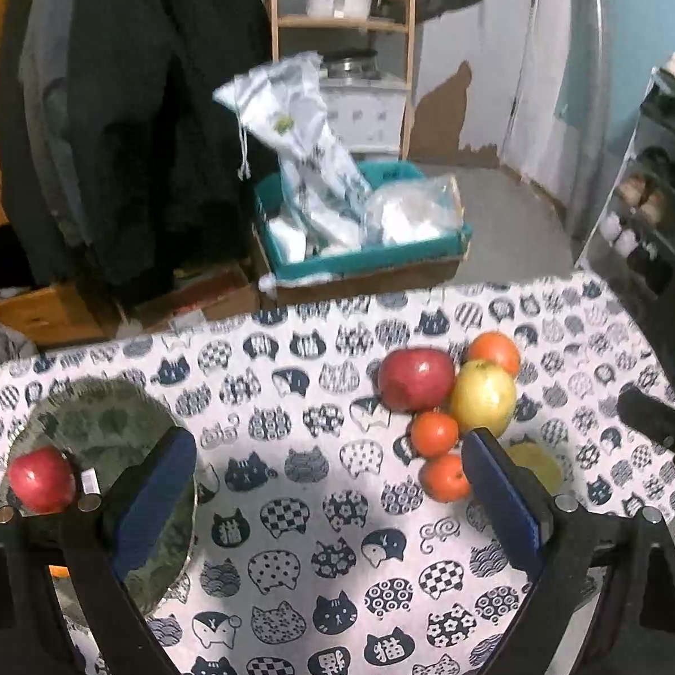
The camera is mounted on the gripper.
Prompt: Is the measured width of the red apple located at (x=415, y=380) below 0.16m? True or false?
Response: True.

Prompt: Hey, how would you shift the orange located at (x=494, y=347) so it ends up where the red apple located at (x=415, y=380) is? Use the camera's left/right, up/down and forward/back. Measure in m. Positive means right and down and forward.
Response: -0.098, 0.027, -0.037

